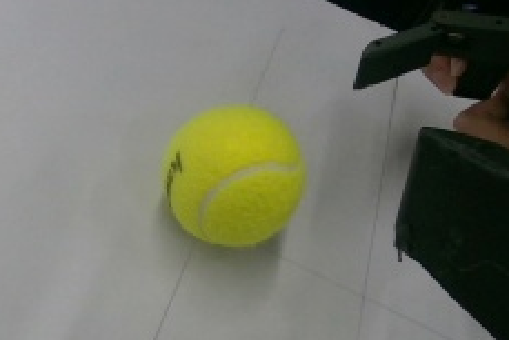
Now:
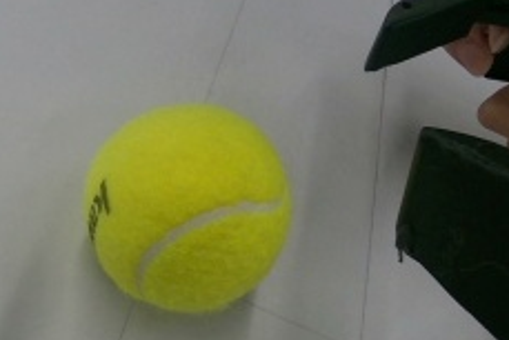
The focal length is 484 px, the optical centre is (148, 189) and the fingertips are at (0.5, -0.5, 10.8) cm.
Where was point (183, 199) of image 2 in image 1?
[230, 159]
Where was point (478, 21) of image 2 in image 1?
[435, 53]
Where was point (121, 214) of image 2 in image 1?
[190, 171]
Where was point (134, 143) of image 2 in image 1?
[198, 127]
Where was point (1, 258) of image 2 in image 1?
[101, 213]
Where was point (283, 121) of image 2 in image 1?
[306, 130]
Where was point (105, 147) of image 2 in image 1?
[178, 132]
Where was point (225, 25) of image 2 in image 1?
[263, 58]
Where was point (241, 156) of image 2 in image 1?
[268, 134]
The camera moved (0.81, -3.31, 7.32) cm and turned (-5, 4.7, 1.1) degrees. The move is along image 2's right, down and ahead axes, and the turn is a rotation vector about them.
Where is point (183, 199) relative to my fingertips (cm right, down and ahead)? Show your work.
Match in image 1: (230, 159)
Lens distortion: small
With the camera's turn undone = (230, 159) rotated by (5, -4.7, -1.1) degrees = (189, 116)
Parallax in y = 116 - 199 = -83 px
Pixels from centre = 116 - 189 = -73 px
Depth = (focal length * move down - pixels from centre * move ahead) / parallax = (484 * (-3.31) - (-73) * 7.32) / (-83) = (-1602.04 - (-534.36)) / (-83) = -1067.68 / (-83) = 12.9 cm
Right of the camera = (x - centre x) * depth / focal length = (183 - 148) * 12.9 / 484 = 0.9 cm
Down from the camera = (y - centre y) * depth / focal length = (199 - 189) * 12.9 / 484 = 0.3 cm
Offset = (right, down, depth) - fingertips = (0.9, 0.3, 12.9) - (0.5, -0.5, 10.8) = (0.4, 0.8, 2.1) cm
Would closing now pinch that exact spot? no
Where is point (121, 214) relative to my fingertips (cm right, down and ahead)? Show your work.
Match in image 1: (190, 171)
Lens distortion: small
With the camera's turn undone = (190, 171) rotated by (5, -4.7, -1.1) degrees = (150, 128)
Parallax in y = 128 - 214 = -86 px
Pixels from centre = 128 - 189 = -61 px
Depth = (focal length * move down - pixels from centre * move ahead) / parallax = (484 * (-3.31) - (-61) * 7.32) / (-86) = (-1602.04 - (-446.52)) / (-86) = -1155.52 / (-86) = 13.4 cm
Right of the camera = (x - centre x) * depth / focal length = (121 - 148) * 13.4 / 484 = -0.7 cm
Down from the camera = (y - centre y) * depth / focal length = (214 - 189) * 13.4 / 484 = 0.7 cm
Offset = (right, down, depth) - fingertips = (-0.7, 0.7, 13.4) - (0.5, -0.5, 10.8) = (-1.2, 1.2, 2.6) cm
Would closing now pinch that exact spot? no
